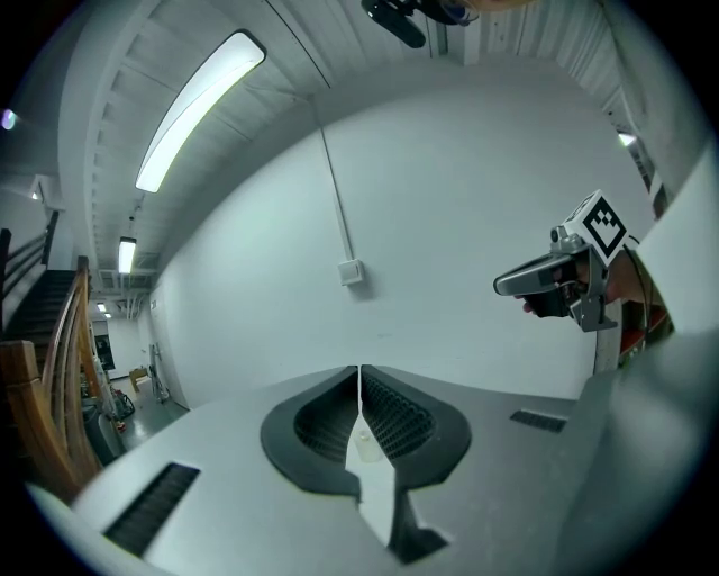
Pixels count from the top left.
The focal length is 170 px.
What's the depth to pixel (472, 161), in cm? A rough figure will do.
53 cm.

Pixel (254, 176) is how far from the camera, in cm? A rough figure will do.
The depth is 91 cm.

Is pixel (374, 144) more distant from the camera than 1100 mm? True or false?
False

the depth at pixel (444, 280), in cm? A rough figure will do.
The camera is 58 cm from pixel (444, 280).

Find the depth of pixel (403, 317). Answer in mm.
The depth is 628 mm.

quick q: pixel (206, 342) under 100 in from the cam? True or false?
True

